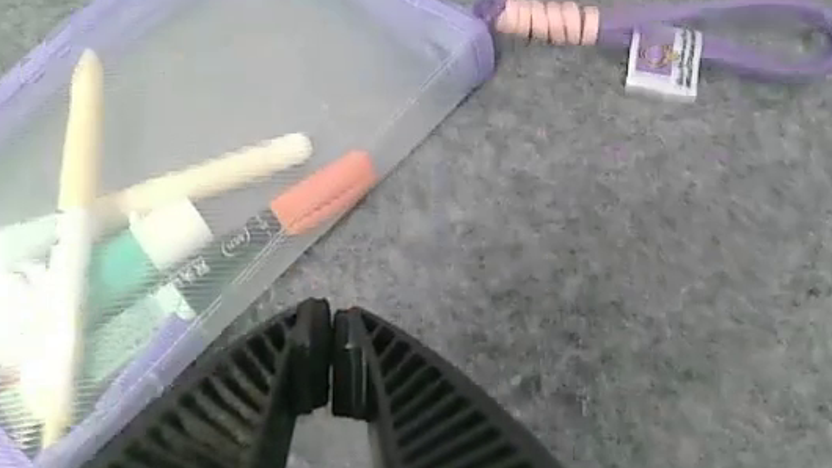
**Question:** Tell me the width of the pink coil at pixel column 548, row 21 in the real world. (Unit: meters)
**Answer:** 0.016

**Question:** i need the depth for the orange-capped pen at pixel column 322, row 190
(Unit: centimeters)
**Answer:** 24.9

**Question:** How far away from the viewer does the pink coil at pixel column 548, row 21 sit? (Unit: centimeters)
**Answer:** 29.7

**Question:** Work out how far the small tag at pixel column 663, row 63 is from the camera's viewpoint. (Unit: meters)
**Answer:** 0.295

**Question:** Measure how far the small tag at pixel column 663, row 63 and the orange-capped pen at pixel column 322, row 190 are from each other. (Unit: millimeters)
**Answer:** 155

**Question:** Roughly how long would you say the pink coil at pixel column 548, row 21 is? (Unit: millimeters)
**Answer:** 42

